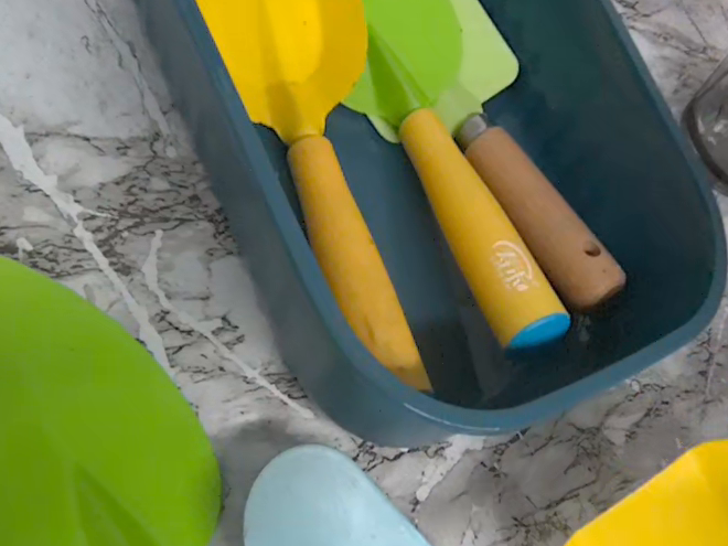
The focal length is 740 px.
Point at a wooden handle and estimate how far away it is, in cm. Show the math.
Pixel: (541, 221)
Endpoints: (485, 125), (604, 302)
Span in pixels = √((604 - 485)² + (302 - 125)²) = 213 px
Real span ≈ 8.2 cm
Depth = focal length × real span / span in pixels = 740 × 8.2 / 213 = 28.5 cm
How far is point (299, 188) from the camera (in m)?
0.264
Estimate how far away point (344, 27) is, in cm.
27.6
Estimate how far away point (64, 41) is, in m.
0.255
